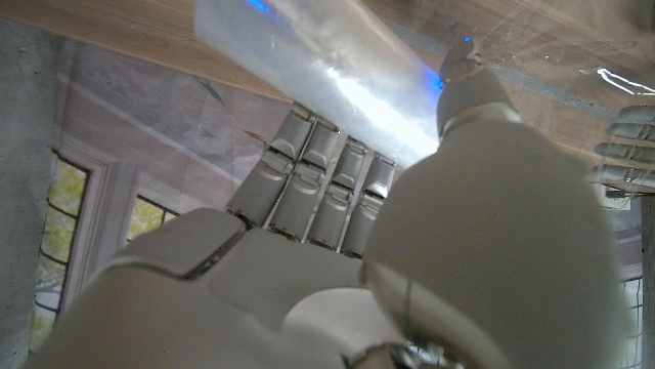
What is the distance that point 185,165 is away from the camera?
0.428 meters

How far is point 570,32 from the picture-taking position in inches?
8.95

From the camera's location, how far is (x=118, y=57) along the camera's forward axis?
0.411 meters

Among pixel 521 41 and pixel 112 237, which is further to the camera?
pixel 112 237

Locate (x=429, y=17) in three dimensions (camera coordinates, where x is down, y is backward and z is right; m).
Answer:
(-0.169, -0.238, 0.102)

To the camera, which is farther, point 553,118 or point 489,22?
point 553,118

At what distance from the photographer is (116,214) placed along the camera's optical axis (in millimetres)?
407

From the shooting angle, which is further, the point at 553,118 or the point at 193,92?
the point at 193,92

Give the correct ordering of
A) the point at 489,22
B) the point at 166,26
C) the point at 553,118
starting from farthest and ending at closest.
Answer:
the point at 553,118 > the point at 166,26 > the point at 489,22

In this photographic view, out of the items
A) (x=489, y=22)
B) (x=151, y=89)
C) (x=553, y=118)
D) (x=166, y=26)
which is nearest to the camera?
(x=489, y=22)

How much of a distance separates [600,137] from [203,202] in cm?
72.6

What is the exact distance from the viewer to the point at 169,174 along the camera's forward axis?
0.423 metres

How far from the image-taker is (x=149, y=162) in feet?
1.368

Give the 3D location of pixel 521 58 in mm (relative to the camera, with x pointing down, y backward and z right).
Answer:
(-146, -268, 224)

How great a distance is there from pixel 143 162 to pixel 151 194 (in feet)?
0.181

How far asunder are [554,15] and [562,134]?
0.294m

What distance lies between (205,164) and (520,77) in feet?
1.691

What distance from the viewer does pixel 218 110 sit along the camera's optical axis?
44.8 centimetres

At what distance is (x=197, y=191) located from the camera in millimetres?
431

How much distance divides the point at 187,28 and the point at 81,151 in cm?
29.1

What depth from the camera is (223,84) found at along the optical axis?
45.5 cm

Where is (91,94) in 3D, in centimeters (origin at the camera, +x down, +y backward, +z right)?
(-16.0, -40.2, -42.5)

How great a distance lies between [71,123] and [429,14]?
1.912 feet
